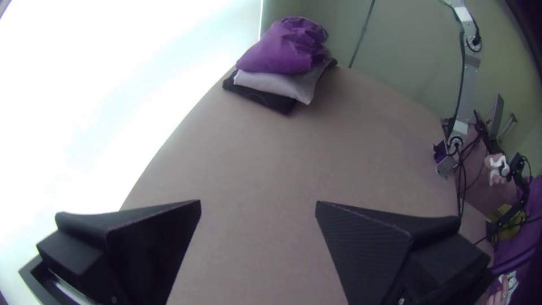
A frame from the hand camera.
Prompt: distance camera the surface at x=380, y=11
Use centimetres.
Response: About 79 cm from the camera.

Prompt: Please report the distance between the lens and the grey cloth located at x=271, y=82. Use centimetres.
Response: It's roughly 39 cm from the lens.

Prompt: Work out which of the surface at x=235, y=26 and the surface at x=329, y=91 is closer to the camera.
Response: Looks like the surface at x=329, y=91.

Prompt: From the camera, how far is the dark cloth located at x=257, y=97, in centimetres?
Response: I'd say 42 cm.

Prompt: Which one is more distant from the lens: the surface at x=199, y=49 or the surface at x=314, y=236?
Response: Probably the surface at x=199, y=49.

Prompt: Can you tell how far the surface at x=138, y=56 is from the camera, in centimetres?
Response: 33 cm from the camera.

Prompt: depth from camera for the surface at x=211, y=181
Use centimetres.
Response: Looks like 33 cm.

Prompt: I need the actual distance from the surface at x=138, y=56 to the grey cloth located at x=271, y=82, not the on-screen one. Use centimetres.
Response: Around 30 cm.

